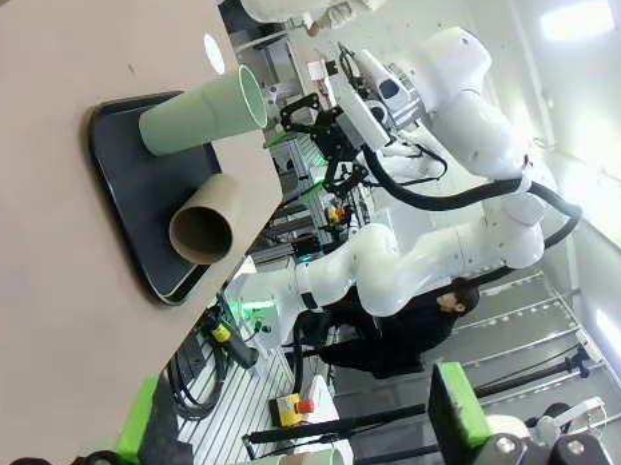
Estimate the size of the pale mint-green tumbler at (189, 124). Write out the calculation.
Real size ≈ 17.1 cm
Edge pixels: (146, 144), (261, 93)
Size in the image = √((261 - 146)² + (144 - 93)²) = 126 px
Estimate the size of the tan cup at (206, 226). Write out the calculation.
Real size ≈ 11.8 cm
Edge pixels: (179, 254), (238, 196)
Size in the image = √((238 - 179)² + (254 - 196)²) = 83 px
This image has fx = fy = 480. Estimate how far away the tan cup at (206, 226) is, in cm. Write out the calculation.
Depth = focal length · real size / size in the image = 480 · 11.8 / 83 = 68.2 cm
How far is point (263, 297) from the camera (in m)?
1.108
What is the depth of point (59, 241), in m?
0.428
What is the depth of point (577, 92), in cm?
290.8
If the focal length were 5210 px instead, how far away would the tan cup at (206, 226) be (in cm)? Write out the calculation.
Depth = focal length · real size / size in the image = 5210 · 11.8 / 83 = 740.7 cm
